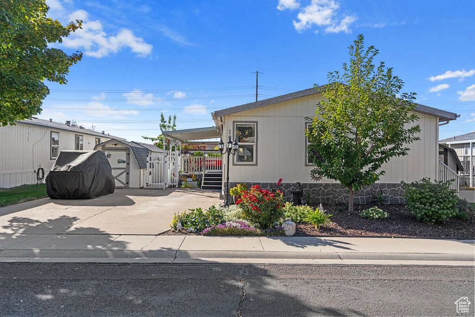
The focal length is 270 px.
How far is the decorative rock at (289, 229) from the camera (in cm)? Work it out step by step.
Edge pixels: (288, 221), (288, 236)
Actual size ≈ 33.8 cm
Size in the image = 236 − 221 = 15 px
Distance = focal length × actual size / size in the image = 270 × 33.8 / 15 = 608.4 cm
